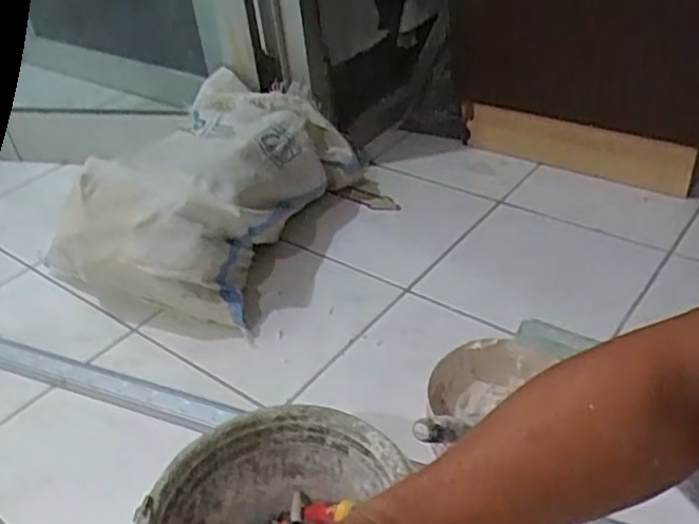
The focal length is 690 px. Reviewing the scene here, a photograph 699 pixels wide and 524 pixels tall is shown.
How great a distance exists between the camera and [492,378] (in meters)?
0.852

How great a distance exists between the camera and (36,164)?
138.5 centimetres

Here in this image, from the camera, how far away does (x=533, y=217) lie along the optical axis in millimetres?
1134

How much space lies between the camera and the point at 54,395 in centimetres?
90.7

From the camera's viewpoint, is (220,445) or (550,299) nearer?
(220,445)

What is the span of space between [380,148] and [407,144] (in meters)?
0.054

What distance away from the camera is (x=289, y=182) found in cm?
109.4

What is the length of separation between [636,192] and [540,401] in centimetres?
85.1

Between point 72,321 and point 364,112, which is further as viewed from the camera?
point 364,112

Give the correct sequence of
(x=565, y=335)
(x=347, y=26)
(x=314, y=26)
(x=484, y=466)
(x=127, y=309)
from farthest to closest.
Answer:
(x=347, y=26), (x=314, y=26), (x=127, y=309), (x=565, y=335), (x=484, y=466)

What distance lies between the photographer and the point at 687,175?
46.11 inches

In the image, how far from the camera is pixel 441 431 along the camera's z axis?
2.219ft

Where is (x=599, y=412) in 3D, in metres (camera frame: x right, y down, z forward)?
(0.139, 0.084, 0.383)

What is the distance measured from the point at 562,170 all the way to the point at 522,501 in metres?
0.929

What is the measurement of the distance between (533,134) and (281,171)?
460mm

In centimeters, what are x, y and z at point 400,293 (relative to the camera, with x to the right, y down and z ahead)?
(7.5, 4.5, 100.2)

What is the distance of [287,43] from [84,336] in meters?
0.575

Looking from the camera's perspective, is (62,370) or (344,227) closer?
(62,370)

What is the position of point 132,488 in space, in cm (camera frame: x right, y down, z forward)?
(-25.0, 26.1, 79.2)

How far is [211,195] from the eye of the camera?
93.0 cm

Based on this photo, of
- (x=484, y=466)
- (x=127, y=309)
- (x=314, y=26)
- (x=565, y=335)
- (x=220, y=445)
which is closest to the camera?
(x=484, y=466)

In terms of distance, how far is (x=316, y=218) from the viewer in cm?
114.5

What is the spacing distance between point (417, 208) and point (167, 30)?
0.640 metres
